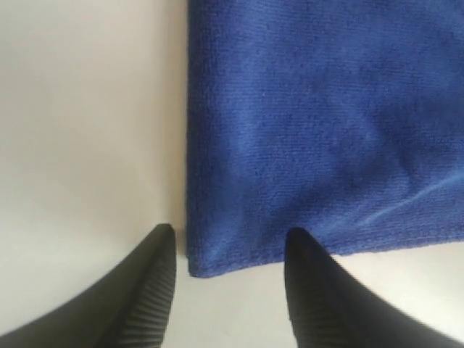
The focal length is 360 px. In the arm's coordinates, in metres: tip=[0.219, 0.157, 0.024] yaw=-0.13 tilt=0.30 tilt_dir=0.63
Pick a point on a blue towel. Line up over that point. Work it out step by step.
Blue towel: pixel (326, 103)
Where the gripper would land: (224, 243)
Error right in the image ≈ 0.038 m
Error up in the image ≈ 0.050 m
Image right, in the arm's axes = (cos(yaw), sin(yaw)) = (cos(-0.13), sin(-0.13)) = (0.992, -0.130)
Image up, in the arm's axes = (-sin(yaw), cos(yaw)) = (0.130, 0.992)
Move = error right × image right + error up × image up = 0.038 × (0.992, -0.130) + 0.050 × (0.130, 0.992) = (0.044, 0.045) m
New position = tip + move = (0.219, 0.157) + (0.044, 0.045) = (0.263, 0.202) m
Length of the move = √(0.044² + 0.045²) = 0.063 m
Lined up already (within 0.02 m)? 0.063 ≥ 0.02, so no
